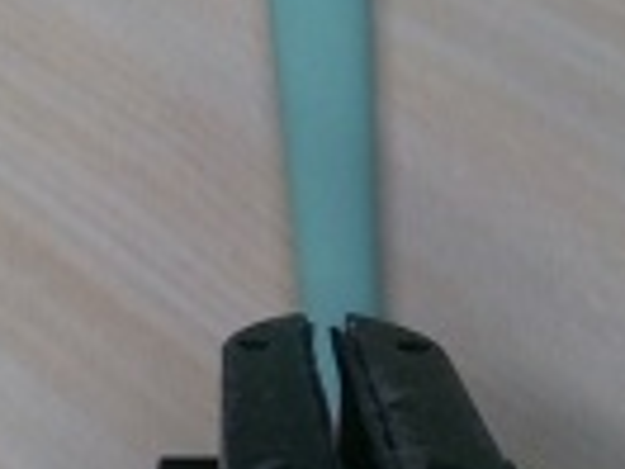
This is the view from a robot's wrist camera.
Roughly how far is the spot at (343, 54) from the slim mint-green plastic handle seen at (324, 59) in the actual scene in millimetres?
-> 3 millimetres
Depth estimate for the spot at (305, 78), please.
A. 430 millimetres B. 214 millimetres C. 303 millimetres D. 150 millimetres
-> D
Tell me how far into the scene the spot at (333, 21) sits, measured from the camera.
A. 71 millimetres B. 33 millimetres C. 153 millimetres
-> C
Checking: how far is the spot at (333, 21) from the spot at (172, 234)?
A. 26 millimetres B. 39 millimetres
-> B
